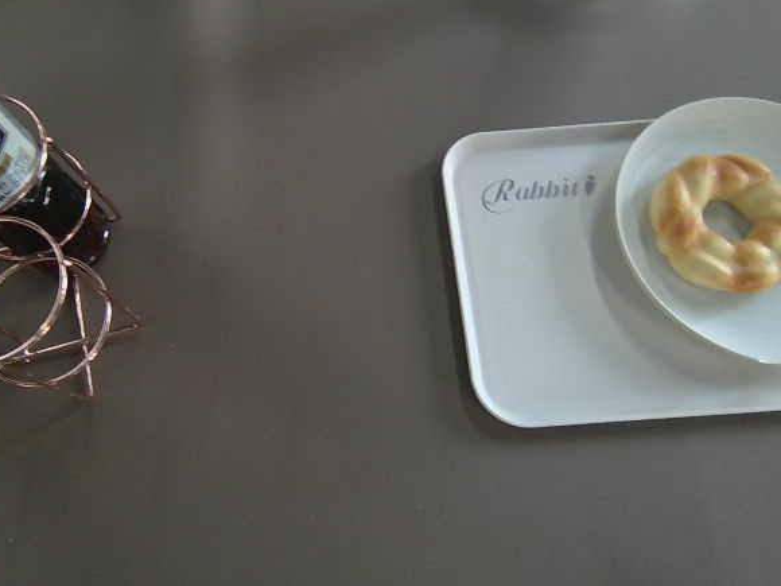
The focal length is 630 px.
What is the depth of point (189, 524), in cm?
40.6
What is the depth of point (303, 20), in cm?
53.5
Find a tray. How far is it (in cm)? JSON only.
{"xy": [572, 348], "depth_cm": 43.2}
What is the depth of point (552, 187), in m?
0.472
